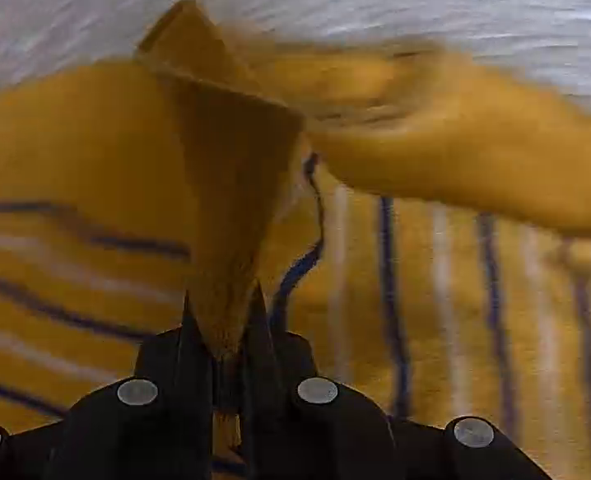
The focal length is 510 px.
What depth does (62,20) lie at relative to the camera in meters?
0.327

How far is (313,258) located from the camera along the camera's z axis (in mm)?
208

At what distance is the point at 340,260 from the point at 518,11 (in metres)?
0.240

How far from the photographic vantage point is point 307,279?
0.203m

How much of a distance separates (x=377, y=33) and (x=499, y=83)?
89 mm

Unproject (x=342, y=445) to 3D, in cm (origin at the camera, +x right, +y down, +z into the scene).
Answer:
(0.8, 3.1, 7.1)

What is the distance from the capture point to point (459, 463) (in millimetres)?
68

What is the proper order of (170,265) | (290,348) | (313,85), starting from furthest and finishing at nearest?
(313,85) > (170,265) > (290,348)

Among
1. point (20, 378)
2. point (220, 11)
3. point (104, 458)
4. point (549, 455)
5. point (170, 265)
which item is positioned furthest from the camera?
point (220, 11)

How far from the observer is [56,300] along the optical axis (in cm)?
19.7

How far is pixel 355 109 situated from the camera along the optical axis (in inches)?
10.03

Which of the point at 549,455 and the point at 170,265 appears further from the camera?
the point at 170,265

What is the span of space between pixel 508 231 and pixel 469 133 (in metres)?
0.053

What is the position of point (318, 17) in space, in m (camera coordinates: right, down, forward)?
(0.018, -0.145, 0.312)

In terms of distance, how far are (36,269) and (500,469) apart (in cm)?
20.1

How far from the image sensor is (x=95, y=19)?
12.79 inches

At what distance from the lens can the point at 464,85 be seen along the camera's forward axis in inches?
9.82

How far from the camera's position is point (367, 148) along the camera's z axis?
0.239 m

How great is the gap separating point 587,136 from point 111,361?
0.829ft

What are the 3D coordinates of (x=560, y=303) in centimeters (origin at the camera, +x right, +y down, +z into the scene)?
(10.7, 2.9, 18.3)

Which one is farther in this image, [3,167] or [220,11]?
[220,11]

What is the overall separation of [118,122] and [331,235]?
0.425ft

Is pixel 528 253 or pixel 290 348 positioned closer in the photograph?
pixel 290 348
